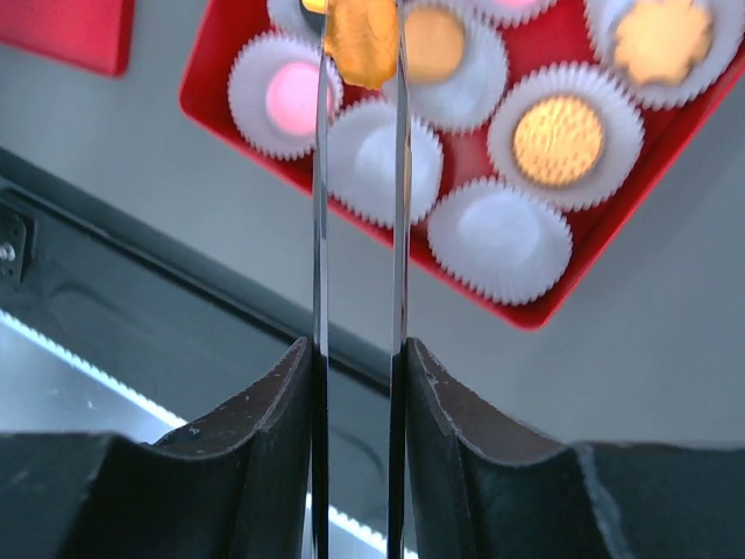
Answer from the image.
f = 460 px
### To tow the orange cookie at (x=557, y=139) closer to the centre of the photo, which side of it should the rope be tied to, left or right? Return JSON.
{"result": "left"}

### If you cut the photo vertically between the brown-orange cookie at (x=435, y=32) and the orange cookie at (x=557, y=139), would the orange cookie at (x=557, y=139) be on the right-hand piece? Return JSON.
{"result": "yes"}

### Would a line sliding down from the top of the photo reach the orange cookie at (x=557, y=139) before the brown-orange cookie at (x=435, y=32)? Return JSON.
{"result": "no"}

